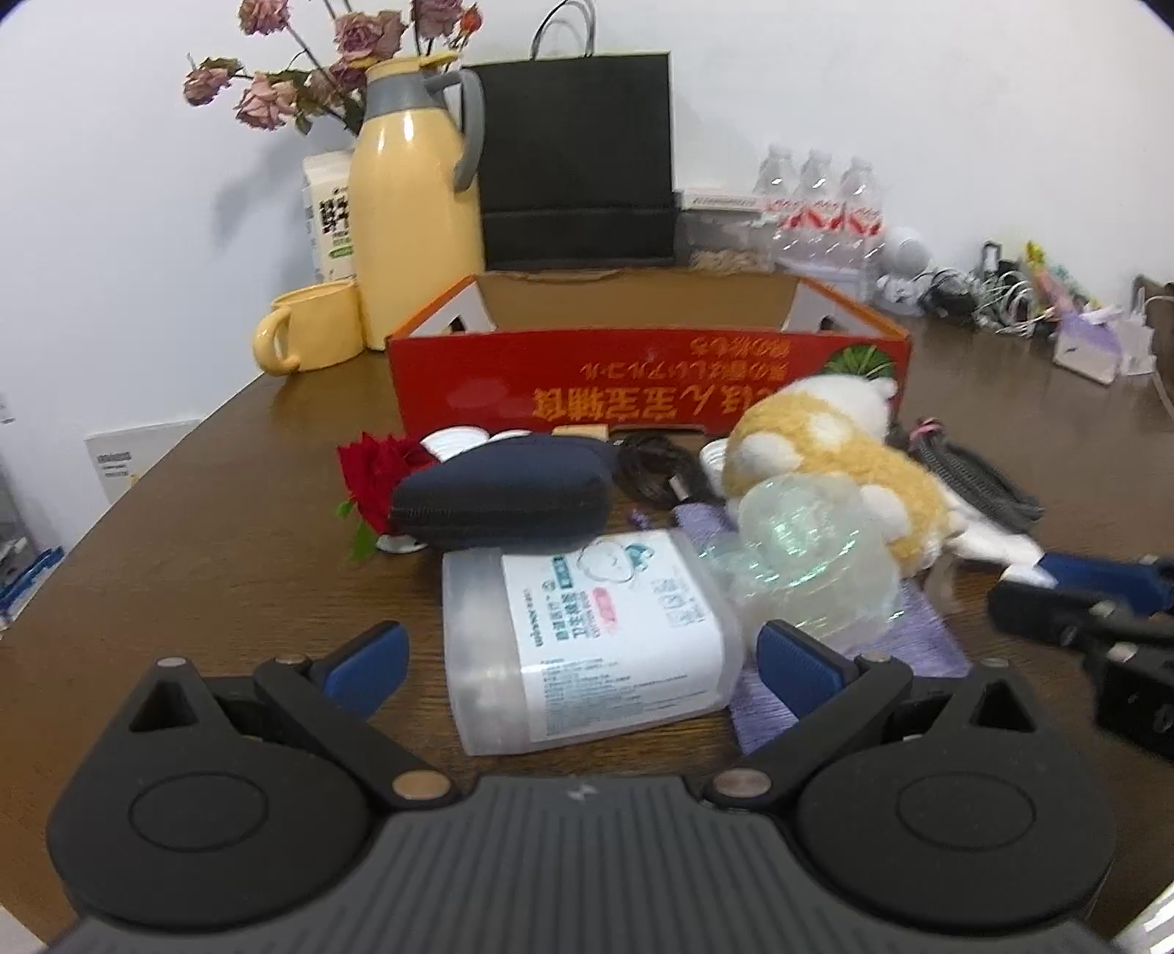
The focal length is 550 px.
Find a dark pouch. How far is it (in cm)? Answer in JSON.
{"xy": [500, 499], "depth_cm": 16.6}
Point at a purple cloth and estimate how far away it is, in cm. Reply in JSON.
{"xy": [918, 638], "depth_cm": 17.6}
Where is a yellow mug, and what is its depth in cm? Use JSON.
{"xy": [308, 331], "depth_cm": 48.3}
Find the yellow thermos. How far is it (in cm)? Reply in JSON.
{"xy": [411, 220], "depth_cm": 46.1}
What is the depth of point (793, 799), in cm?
5.9
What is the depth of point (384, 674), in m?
0.12
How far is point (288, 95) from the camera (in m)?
0.42
